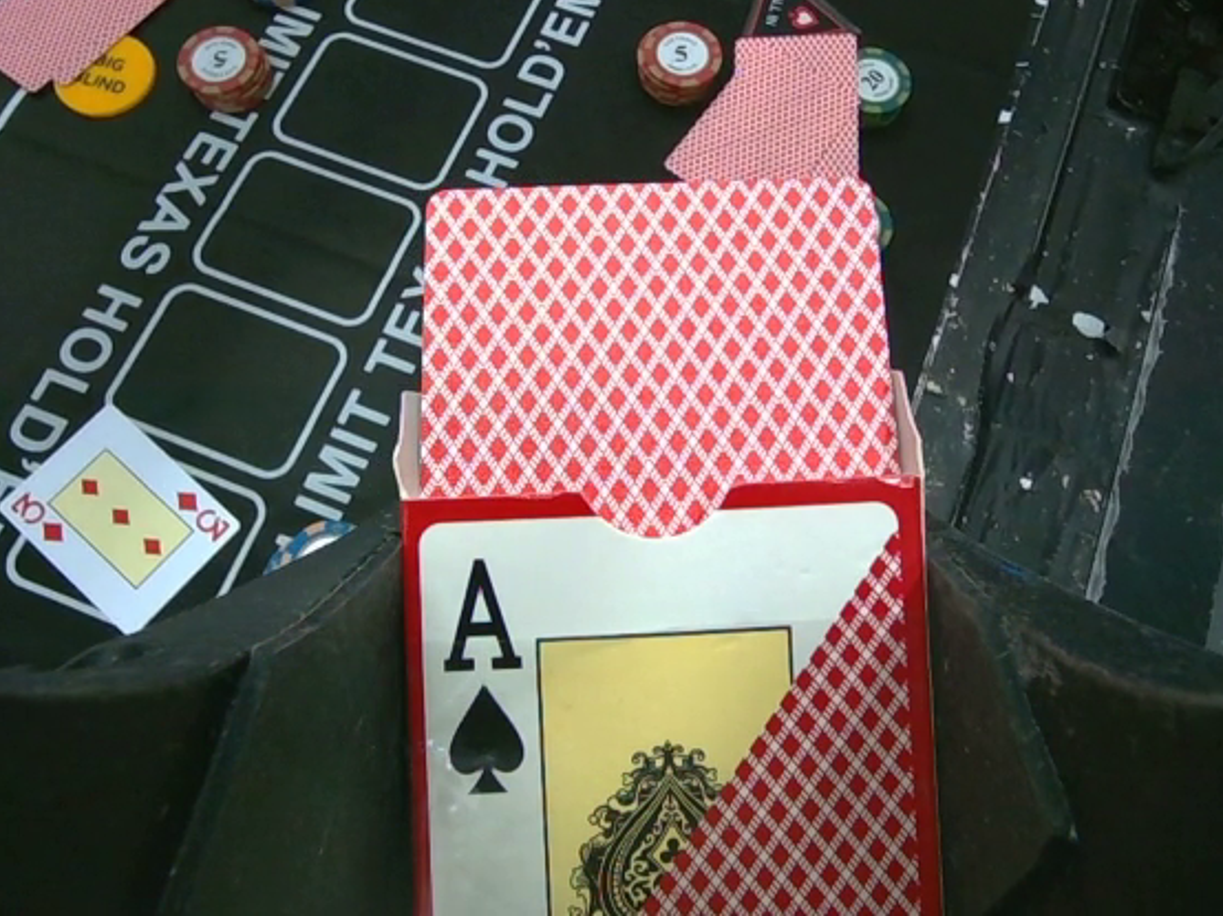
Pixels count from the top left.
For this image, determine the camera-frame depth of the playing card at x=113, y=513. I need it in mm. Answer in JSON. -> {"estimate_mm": 377}
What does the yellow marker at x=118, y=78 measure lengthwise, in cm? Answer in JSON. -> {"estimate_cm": 4.6}
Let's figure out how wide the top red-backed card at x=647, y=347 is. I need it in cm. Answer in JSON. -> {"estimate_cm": 6.1}
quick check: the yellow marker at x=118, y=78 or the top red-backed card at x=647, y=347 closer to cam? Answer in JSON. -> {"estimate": "top red-backed card"}
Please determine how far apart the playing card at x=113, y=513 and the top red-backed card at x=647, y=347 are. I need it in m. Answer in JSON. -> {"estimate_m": 0.364}
